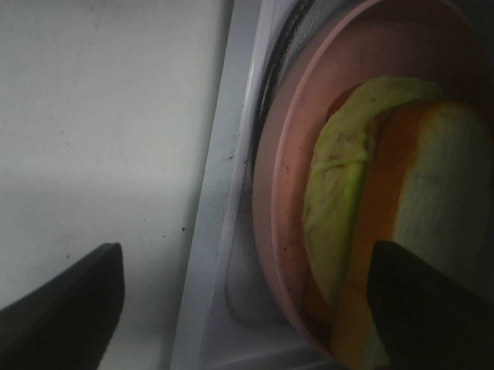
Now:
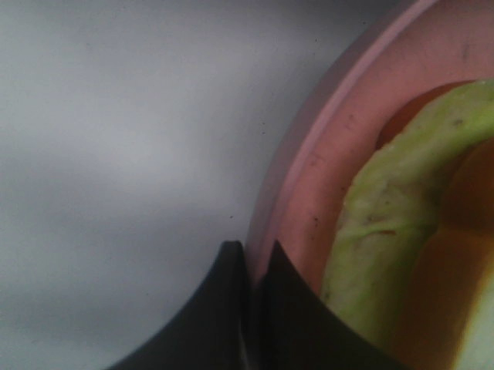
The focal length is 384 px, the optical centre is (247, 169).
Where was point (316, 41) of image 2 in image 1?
[96, 24]
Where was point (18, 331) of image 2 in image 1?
out of view
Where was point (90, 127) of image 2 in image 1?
out of view
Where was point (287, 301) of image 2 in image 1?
on the gripper
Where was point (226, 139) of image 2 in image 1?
[24, 181]
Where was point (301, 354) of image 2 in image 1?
on the gripper
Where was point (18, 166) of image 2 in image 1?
out of view
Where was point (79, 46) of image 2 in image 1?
out of view
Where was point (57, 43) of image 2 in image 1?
out of view
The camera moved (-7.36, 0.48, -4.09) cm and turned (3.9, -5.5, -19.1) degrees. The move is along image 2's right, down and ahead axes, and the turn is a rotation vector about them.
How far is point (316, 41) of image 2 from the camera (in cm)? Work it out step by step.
Same point in image 1: (96, 24)
Lens distortion: small
Without the rotation = (96, 24) rotated by (-3.9, 5.5, 19.1) degrees = (188, 23)
Shift in x = 188 − 316 = -128 px
Pixels from centre = 188 − 247 = -59 px
Depth = (focal length × move right − pixels from centre × move ahead) / shift = (384 × (-7.36) − (-59) × (-4.09)) / (-128) = (-2826.24 − 241.31) / (-128) = -3067.55 / (-128) = 24.0 cm
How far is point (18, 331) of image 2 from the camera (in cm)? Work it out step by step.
Same point in image 1: out of view, so can't triangulate
Depth ≈ 21.3 cm
